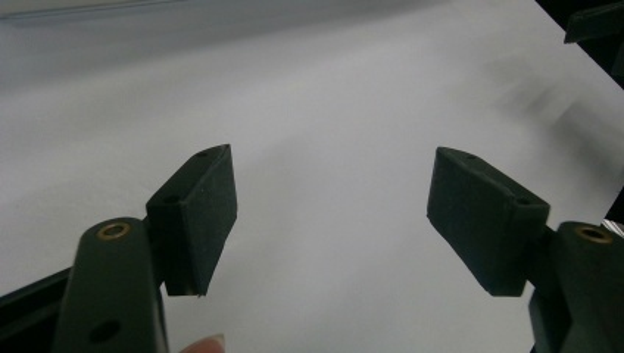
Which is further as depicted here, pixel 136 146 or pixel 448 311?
pixel 448 311

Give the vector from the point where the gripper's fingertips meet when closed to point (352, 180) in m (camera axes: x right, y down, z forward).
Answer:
(0.021, 0.007, 0.097)

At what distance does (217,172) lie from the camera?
0.093 m

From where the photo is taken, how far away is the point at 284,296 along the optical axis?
157 millimetres

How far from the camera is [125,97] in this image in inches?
6.72

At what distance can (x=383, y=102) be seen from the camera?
0.250 meters

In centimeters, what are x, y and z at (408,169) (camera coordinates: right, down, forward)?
(6.9, -0.5, 22.8)

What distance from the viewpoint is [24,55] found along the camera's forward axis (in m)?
0.160

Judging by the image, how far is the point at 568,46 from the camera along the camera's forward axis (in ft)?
1.488

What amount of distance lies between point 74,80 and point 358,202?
16.9 cm

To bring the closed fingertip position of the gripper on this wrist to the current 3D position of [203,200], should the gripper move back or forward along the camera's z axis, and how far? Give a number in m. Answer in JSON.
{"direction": "back", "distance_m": 0.025}

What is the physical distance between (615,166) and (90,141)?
0.482m

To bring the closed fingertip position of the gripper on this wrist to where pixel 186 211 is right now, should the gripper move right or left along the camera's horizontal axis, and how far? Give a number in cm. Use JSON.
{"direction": "left", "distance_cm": 3.3}

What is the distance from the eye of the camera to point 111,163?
15.3cm

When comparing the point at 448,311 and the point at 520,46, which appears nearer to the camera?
the point at 448,311

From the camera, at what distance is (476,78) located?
31.8cm

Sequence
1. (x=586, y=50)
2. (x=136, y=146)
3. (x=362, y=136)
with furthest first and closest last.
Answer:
(x=586, y=50) > (x=362, y=136) > (x=136, y=146)

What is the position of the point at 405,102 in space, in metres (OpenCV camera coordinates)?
(0.076, -0.061, 0.260)

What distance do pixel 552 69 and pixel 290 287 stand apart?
1.423ft

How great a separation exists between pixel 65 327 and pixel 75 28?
0.190 meters

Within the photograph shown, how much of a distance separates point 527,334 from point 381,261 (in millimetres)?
111

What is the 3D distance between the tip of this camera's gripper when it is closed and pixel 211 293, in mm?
86

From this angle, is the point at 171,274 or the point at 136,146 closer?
the point at 171,274

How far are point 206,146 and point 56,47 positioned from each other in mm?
93

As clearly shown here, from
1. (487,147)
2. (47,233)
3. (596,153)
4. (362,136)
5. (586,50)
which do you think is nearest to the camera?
(47,233)

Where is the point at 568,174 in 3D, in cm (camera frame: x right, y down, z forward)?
(24.8, -0.2, 30.6)

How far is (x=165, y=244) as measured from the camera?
0.246 feet
